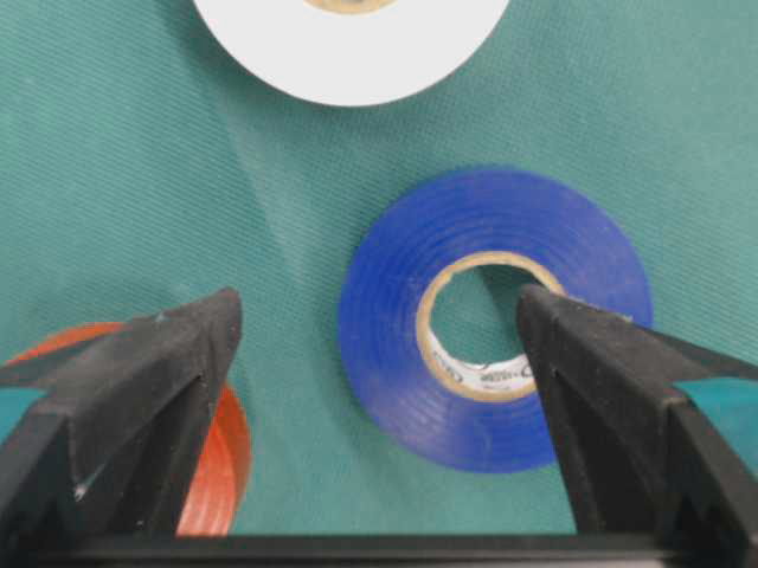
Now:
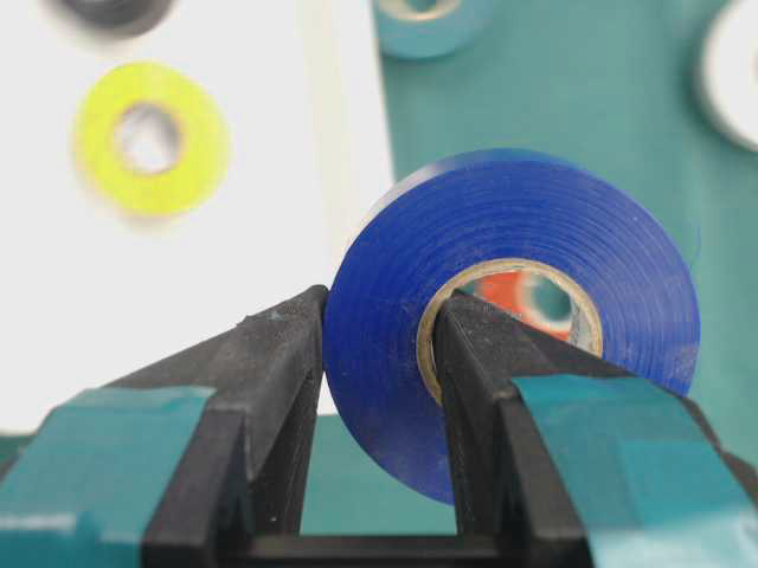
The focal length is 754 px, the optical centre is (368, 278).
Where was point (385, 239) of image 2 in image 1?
moved
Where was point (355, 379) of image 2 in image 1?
moved
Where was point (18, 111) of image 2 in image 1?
out of view
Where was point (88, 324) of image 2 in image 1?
out of view
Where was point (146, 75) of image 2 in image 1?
out of view
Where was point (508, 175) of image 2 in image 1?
moved
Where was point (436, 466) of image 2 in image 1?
moved
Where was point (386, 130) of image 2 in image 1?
out of view
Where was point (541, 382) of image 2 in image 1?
on the gripper
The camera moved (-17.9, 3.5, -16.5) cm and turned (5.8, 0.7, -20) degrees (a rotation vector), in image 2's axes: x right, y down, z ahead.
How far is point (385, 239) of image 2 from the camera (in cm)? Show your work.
Match in image 1: it moved, so can't triangulate
Depth by eye ≈ 14.0 cm
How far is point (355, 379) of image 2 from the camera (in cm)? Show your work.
Match in image 1: it moved, so can't triangulate
Depth by eye ≈ 14.8 cm
